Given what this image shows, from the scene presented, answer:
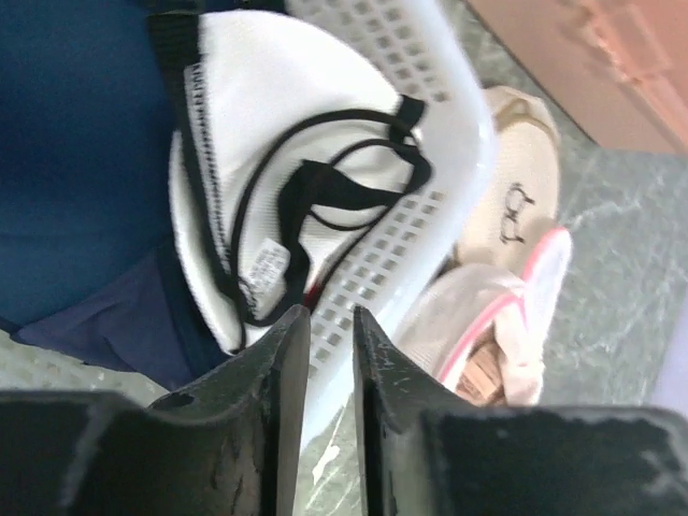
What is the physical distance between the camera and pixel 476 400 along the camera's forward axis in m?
0.39

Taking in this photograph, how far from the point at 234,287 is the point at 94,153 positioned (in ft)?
0.24

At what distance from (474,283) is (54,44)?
284mm

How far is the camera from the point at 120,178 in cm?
18.1

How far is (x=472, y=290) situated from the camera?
0.34m

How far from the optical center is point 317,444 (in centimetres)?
36.5

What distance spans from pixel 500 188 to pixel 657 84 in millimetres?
139

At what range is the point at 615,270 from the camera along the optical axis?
0.59 meters

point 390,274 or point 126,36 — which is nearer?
point 126,36

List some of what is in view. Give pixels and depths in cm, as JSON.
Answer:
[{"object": "basket", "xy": [400, 247], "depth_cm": 26.4}]

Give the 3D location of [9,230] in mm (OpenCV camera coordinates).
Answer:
(-116, -10, 161)

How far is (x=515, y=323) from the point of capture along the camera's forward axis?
343 millimetres

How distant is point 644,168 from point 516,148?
1.061 feet

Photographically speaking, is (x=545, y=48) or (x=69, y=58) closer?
(x=69, y=58)

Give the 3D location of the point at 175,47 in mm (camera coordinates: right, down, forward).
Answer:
(-60, -75, 166)

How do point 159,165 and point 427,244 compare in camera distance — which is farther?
point 427,244

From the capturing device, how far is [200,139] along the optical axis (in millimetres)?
170

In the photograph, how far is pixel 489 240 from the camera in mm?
395
